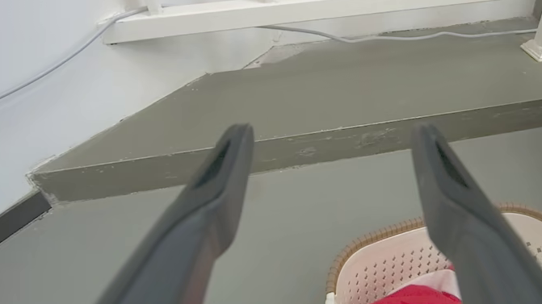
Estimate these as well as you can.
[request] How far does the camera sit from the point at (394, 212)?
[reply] Approximately 24.6in.
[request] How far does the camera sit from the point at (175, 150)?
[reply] Approximately 27.3in.
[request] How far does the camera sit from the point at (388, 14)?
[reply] Approximately 35.6in.
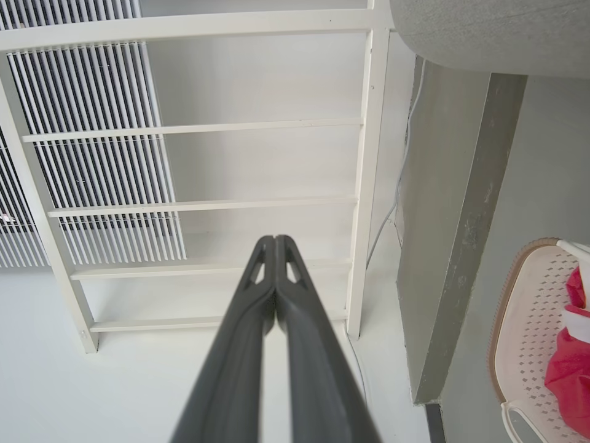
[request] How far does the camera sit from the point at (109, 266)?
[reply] Approximately 33.6in.
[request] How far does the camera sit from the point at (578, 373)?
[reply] Approximately 16.2in.
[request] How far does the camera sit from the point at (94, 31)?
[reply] Approximately 23.0in.
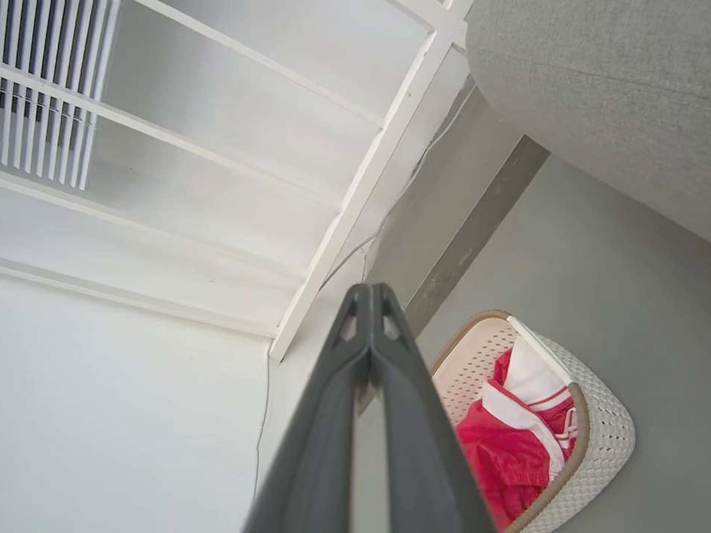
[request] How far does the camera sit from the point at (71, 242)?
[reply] Approximately 32.0in.
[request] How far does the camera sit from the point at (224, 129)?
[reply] Approximately 35.2in.
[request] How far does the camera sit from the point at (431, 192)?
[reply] Approximately 33.2in.
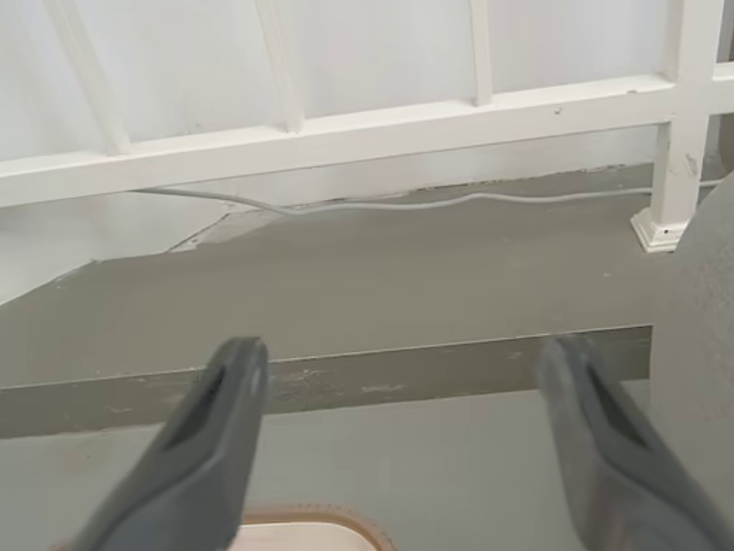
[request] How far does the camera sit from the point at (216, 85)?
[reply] Approximately 37.2in.
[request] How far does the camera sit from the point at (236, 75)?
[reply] Approximately 36.9in.
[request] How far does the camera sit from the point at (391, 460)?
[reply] Approximately 26.4in.
